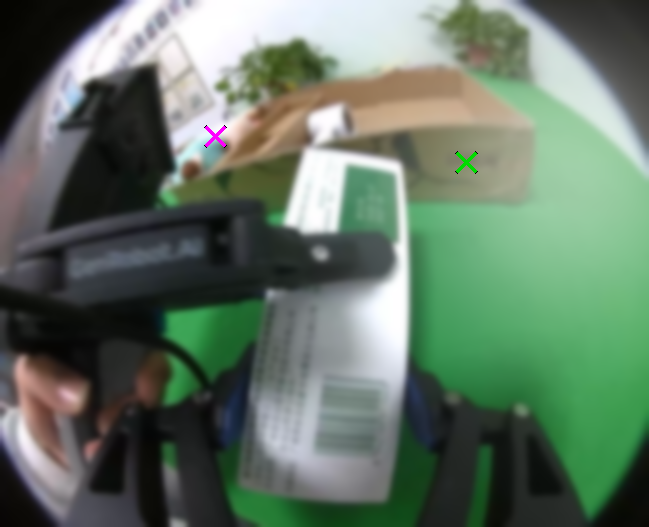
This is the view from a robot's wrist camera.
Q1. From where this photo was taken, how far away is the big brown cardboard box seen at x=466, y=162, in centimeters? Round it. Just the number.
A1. 15

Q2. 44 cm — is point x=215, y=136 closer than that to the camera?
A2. yes

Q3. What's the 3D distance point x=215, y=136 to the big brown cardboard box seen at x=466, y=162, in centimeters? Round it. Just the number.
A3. 29

